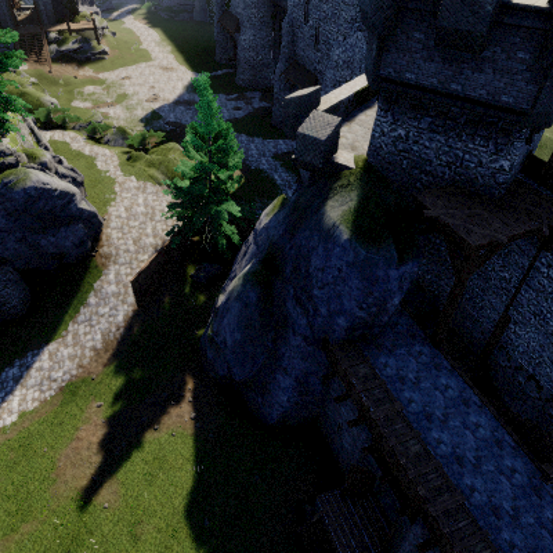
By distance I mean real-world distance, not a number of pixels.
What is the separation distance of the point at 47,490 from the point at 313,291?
45.4 feet

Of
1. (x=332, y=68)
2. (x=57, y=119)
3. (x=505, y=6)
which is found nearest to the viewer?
(x=505, y=6)

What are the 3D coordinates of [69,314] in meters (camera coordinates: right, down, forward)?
(-11.59, 2.05, 24.29)

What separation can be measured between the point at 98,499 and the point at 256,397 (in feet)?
25.1

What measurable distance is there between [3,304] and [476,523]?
24.1 m

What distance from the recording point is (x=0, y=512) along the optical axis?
17.9m

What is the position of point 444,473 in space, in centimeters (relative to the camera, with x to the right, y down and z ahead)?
(493, 578, 1375)

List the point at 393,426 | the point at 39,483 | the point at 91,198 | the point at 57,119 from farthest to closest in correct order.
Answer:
the point at 57,119
the point at 91,198
the point at 39,483
the point at 393,426

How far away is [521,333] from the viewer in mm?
17531

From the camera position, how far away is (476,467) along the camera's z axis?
1392 centimetres

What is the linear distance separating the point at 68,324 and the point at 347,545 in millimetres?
17303

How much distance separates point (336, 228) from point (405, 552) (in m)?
10.9

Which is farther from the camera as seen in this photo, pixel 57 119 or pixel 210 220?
pixel 57 119

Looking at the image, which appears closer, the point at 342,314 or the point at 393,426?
the point at 393,426

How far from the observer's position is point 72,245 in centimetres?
2386

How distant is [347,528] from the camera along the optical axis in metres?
17.2

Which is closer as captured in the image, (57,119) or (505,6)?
(505,6)

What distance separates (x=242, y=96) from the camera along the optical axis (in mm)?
47727

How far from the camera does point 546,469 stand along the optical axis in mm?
13799

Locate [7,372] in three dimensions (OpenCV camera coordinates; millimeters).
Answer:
(-13875, 4874, 22402)

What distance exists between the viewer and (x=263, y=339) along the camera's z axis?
19798 mm

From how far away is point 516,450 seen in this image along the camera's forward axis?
47.2ft

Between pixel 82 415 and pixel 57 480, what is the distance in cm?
295
